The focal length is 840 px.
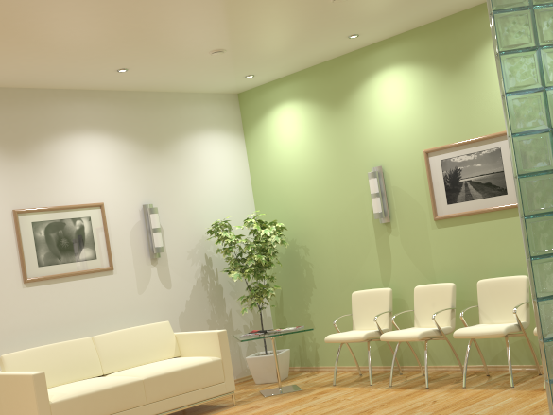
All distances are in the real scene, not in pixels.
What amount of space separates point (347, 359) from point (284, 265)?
1.36 meters

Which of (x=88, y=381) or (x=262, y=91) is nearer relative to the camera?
(x=88, y=381)

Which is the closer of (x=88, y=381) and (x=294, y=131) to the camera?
(x=88, y=381)

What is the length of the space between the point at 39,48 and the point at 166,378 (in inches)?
121

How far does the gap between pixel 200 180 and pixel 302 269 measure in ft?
5.04

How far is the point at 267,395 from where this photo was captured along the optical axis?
8267mm

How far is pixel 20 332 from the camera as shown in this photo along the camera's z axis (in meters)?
7.74

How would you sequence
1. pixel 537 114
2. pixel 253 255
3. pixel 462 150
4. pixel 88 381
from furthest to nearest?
1. pixel 253 255
2. pixel 462 150
3. pixel 88 381
4. pixel 537 114

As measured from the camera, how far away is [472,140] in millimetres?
7824

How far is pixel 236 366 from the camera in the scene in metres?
9.47

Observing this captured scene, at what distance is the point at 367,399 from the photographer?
736 cm

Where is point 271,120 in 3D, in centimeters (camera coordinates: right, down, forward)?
(-6, -100, 972)

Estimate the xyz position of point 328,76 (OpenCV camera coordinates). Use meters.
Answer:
(0.55, -1.40, 9.06)

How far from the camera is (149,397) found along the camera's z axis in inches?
290

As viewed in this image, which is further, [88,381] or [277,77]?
[277,77]

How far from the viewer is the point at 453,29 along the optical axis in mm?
7922

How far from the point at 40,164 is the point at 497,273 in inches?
176

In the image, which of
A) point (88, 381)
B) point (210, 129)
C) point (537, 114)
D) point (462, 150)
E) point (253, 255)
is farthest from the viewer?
point (210, 129)

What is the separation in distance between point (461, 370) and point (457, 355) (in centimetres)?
15

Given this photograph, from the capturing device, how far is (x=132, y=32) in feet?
22.6

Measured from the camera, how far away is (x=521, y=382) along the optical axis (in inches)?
280

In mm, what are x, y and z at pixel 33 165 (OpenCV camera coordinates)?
(-2345, -399, 8096)

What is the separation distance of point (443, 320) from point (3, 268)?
13.6 feet
